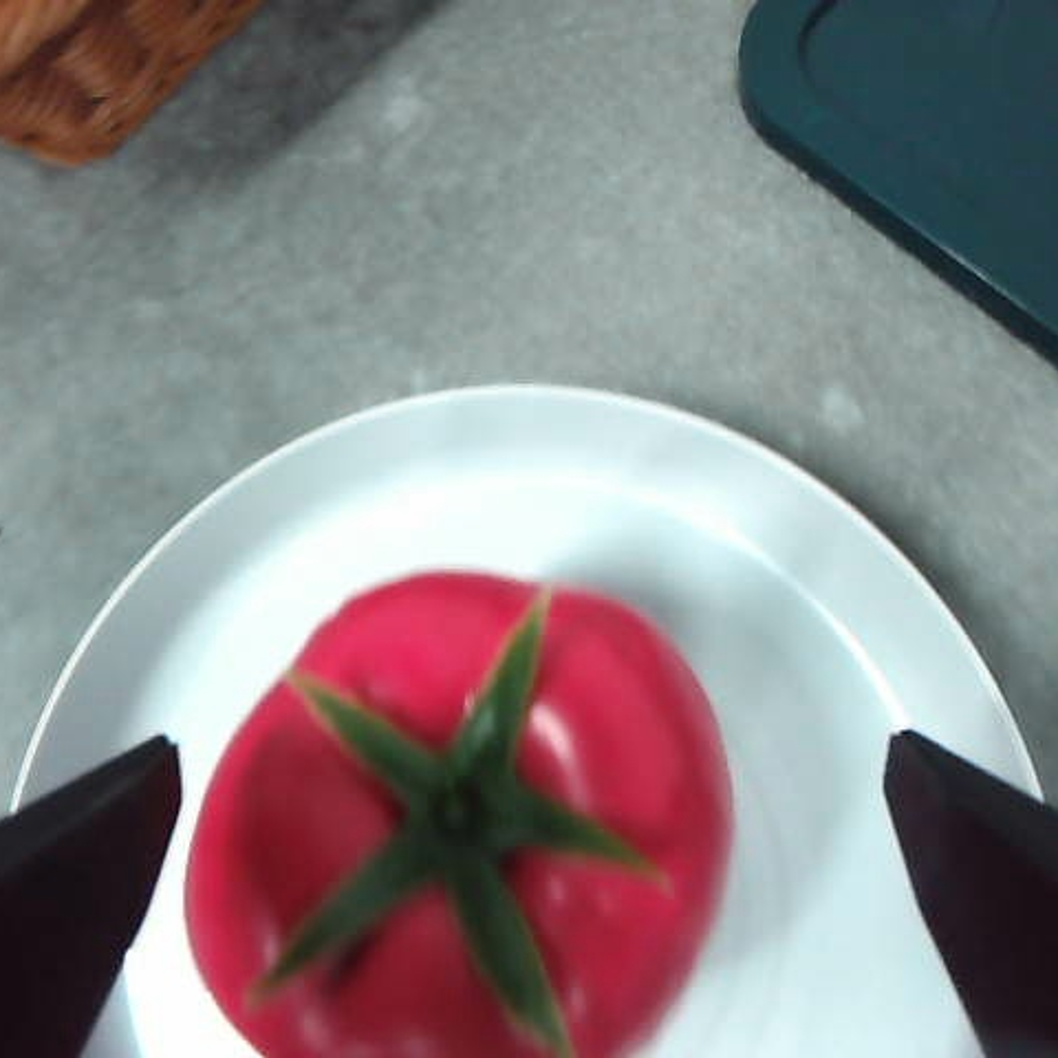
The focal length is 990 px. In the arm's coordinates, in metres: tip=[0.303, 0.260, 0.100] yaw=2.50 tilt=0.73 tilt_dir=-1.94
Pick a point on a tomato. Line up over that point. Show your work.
Tomato: pixel (463, 829)
Going straight down, the gripper lands at: (558, 772)
Gap right in the picture: about -0.012 m
Gap up in the picture: about -0.008 m
Picture right, in the arm's axes = (cos(yaw), sin(yaw)) = (cos(2.50), sin(2.50)) = (-0.801, 0.598)
Picture up, in the arm's axes = (-sin(yaw), cos(yaw)) = (-0.598, -0.801)
Move = gap right * picture right + gap up * picture up = -0.012 * (-0.801, 0.598) + (-0.008) * (-0.598, -0.801) = (0.014, -0.001) m
Goal = tip + move = (0.303, 0.260) + (0.014, -0.001) = (0.317, 0.259) m
Distance to move = sqrt(0.014^2 + (-0.001)^2) = 0.014 m
Lined up to begin with (within 0.02 m)? 0.014 < 0.02, so yes
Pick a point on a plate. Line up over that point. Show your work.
Plate: pixel (761, 571)
Going straight down, the gripper lands at: (558, 772)
Gap right in the picture: about 0.029 m
Gap up in the picture: about 0.040 m
Picture right, in the arm's axes = (cos(yaw), sin(yaw)) = (cos(2.50), sin(2.50)) = (-0.801, 0.598)
Picture up, in the arm's axes = (-sin(yaw), cos(yaw)) = (-0.598, -0.801)
Move = gap right * picture right + gap up * picture up = 0.029 * (-0.801, 0.598) + 0.040 * (-0.598, -0.801) = (-0.047, -0.015) m
Goal = tip + move = (0.303, 0.260) + (-0.047, -0.015) = (0.256, 0.245) m
Distance to move = sqrt((-0.047)^2 + (-0.015)^2) = 0.049 m
Lined up to begin with (within 0.02 m)? 0.049 >= 0.02, so no
